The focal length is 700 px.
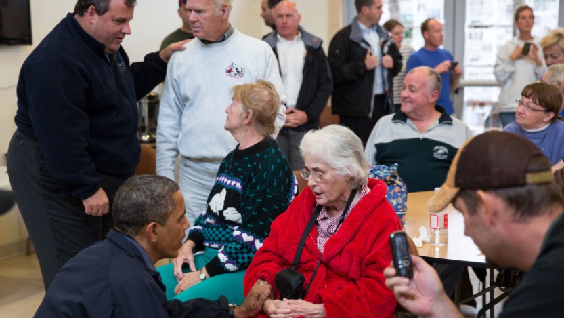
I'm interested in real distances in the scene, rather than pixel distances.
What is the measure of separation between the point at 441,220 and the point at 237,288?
2.75 ft

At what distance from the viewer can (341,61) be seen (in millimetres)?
6109

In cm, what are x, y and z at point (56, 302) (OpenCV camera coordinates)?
(-61, 39, 188)

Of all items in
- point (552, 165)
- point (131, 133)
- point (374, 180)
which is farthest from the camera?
point (552, 165)

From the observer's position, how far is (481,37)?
914 centimetres

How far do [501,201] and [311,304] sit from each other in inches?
40.6

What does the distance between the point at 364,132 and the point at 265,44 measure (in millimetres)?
2751

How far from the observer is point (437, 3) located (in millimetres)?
9175

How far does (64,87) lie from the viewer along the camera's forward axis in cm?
268

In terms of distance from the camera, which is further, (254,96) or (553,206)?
(254,96)

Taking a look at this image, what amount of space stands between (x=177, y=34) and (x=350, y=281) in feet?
11.4

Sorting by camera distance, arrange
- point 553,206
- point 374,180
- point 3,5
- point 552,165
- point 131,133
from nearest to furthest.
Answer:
1. point 553,206
2. point 374,180
3. point 131,133
4. point 552,165
5. point 3,5

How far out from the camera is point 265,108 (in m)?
2.91

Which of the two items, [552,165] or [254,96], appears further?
[552,165]

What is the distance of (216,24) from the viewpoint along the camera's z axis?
3.42 meters

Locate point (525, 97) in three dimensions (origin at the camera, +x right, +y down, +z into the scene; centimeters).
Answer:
(138, -35, 402)

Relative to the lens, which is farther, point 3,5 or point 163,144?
point 3,5

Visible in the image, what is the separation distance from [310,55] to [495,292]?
7.47ft

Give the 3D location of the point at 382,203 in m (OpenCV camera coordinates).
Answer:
(0.33, 0.15, 2.35)

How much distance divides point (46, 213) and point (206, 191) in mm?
840

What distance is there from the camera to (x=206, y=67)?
11.4 ft

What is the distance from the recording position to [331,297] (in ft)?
7.31

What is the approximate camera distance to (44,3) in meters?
5.26
